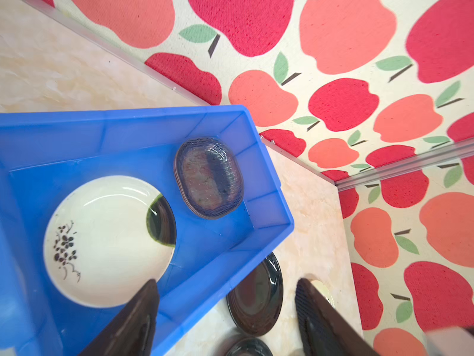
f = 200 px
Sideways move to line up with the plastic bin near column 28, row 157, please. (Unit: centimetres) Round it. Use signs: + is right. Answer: -22
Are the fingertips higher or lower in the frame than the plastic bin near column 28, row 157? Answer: lower
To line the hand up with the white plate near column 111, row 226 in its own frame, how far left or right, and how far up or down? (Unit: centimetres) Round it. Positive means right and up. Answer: (-16, -9)
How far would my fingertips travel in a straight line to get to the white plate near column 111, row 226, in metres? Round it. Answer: 0.23
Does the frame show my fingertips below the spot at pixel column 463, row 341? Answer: no
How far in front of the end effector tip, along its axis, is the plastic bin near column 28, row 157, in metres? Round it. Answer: 0.15
